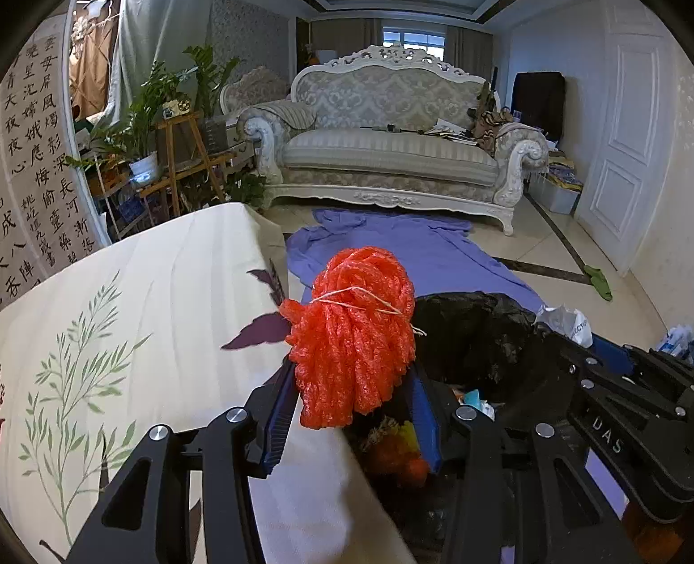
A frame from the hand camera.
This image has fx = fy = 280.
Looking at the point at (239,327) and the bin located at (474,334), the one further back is the bin located at (474,334).
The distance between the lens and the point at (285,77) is 3.509 m.
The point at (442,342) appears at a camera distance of 0.321 m.
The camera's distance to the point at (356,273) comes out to 0.109 m.
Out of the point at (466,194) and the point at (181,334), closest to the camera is the point at (181,334).
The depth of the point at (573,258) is 1.384 m.
